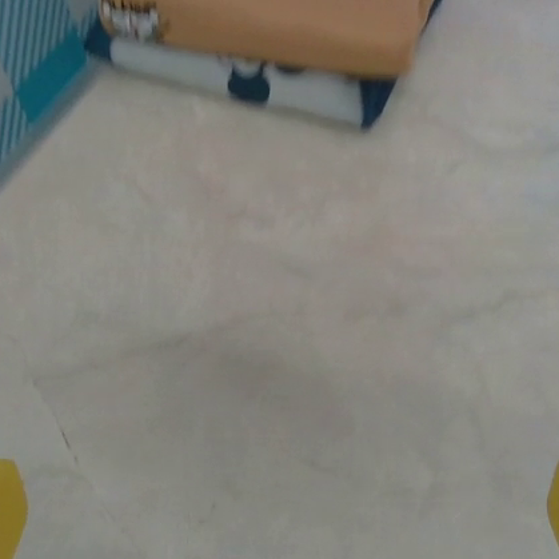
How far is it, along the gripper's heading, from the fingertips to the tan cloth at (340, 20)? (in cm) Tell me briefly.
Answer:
Close to 27.6 cm.
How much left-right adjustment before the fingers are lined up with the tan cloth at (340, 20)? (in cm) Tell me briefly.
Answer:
From here, 3.5 cm to the right.
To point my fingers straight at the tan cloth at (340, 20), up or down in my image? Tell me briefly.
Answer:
Shift up, then it points at the tan cloth at (340, 20).
